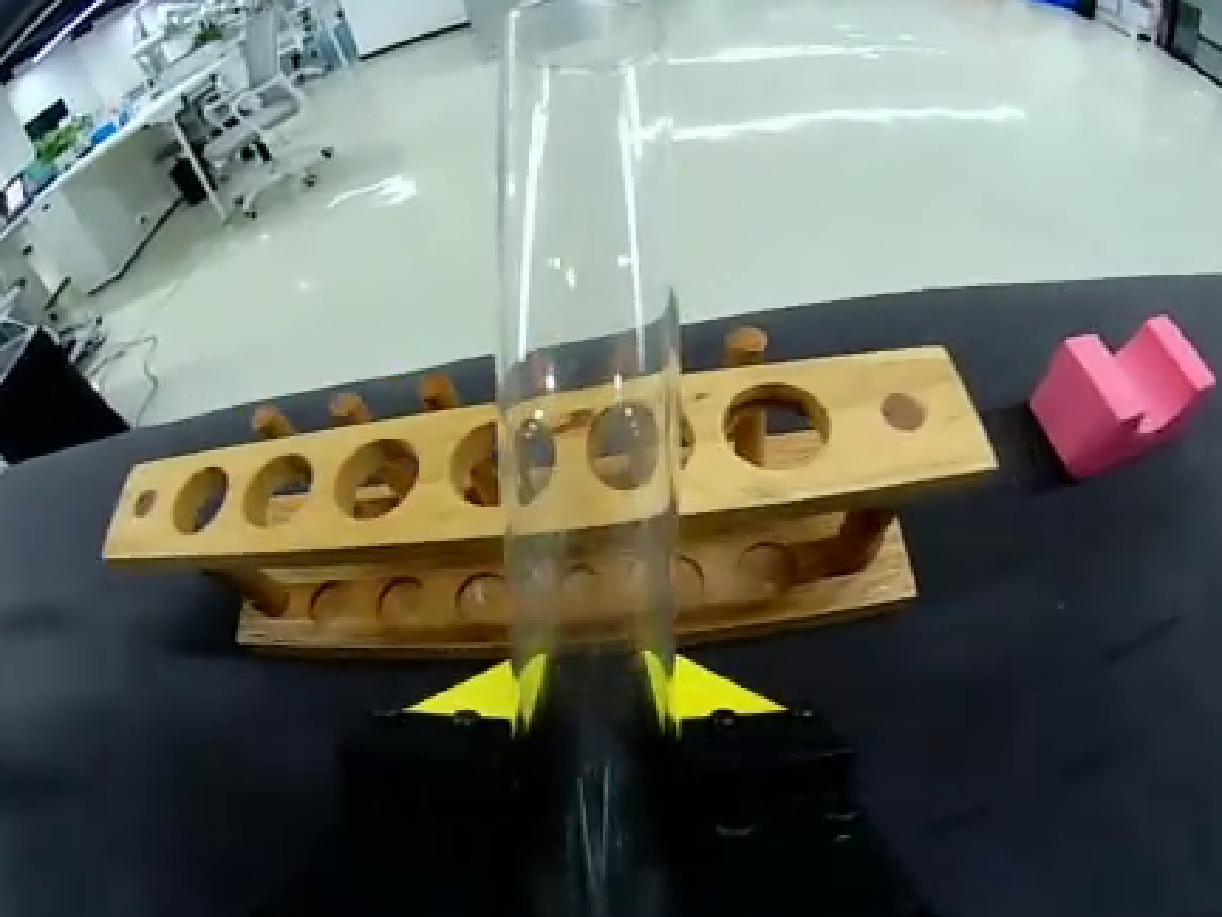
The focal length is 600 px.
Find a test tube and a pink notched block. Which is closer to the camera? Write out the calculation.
Test tube: pixel (589, 375), depth ~ 8.7 cm
Pink notched block: pixel (1107, 406), depth ~ 15.9 cm
Depths: 8.7 < 15.9
Answer: test tube
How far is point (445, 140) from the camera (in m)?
2.35
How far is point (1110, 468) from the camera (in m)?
0.18
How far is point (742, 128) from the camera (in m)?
2.00
